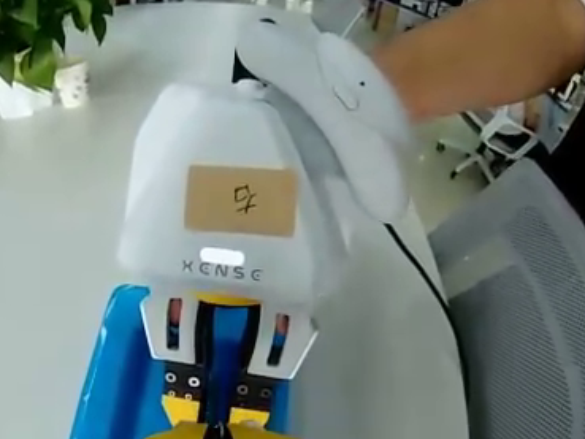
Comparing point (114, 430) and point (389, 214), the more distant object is point (114, 430).
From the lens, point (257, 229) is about 7 cm away.
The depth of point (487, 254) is 34 cm.
